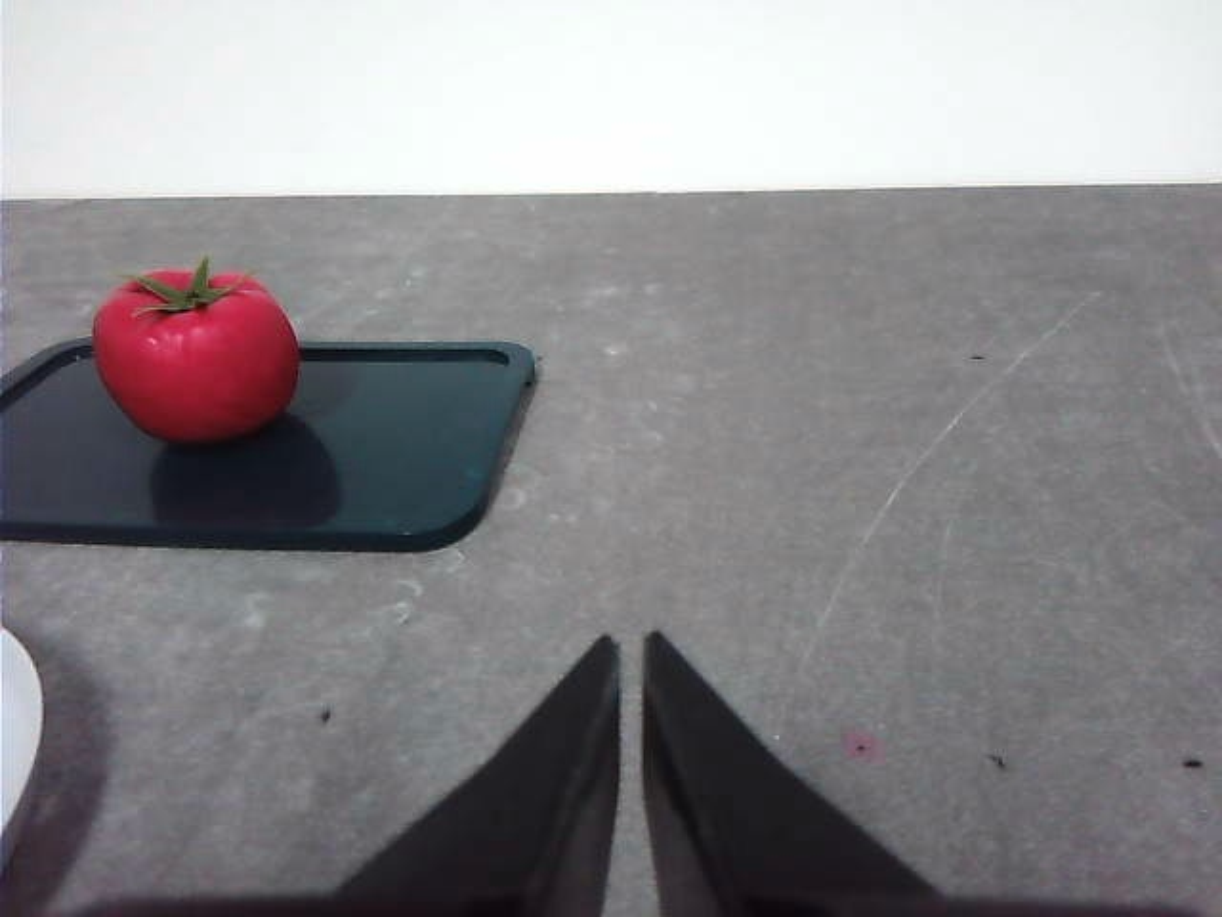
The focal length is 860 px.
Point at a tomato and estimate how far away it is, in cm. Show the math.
Location: (197, 356)
Edge pixels: (175, 269), (219, 440)
Size in pixels = √((219 - 175)² + (440 - 269)²) = 177 px
Actual size ≈ 7.9 cm
Depth = focal length · actual size / size in pixels = 860 · 7.9 / 177 = 38.4 cm
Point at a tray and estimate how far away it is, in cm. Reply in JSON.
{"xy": [411, 440], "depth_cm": 38.6}
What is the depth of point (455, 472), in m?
0.362
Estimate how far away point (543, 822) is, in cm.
7.6
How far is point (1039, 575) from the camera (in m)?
0.304
